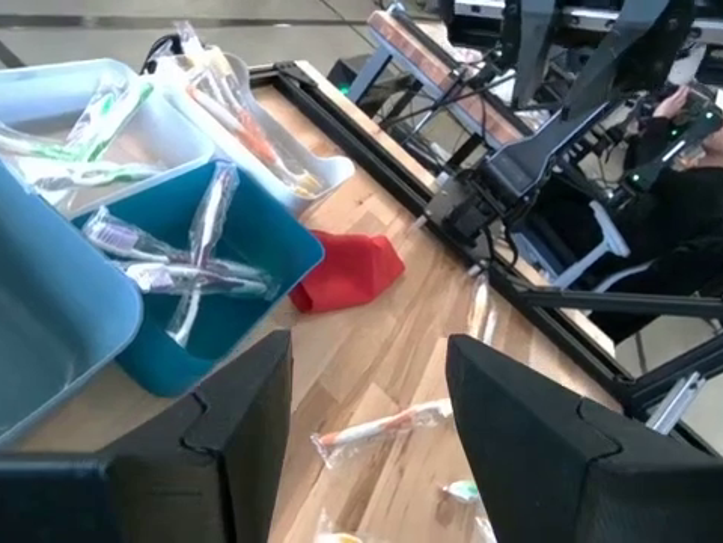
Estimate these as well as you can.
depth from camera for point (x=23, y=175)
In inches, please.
That's 10.2 in.
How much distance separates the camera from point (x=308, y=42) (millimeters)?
Its depth is about 3798 mm.
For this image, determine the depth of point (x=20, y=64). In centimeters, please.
I'd estimate 169.0 cm.
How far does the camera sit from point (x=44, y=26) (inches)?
Estimated at 75.7 in.
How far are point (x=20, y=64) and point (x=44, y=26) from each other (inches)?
13.9 in or so.
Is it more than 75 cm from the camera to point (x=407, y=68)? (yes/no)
Yes
